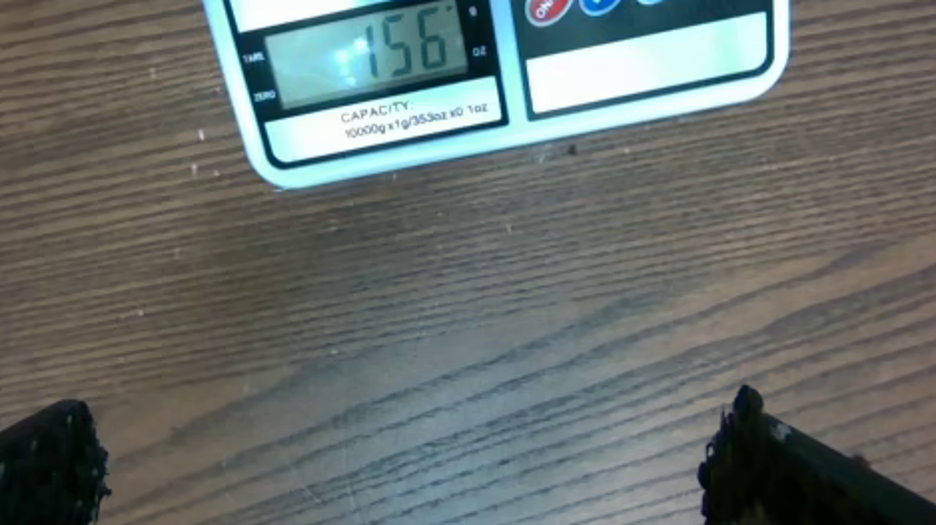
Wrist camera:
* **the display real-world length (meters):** 0.052
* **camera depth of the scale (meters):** 0.170
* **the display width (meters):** 0.020
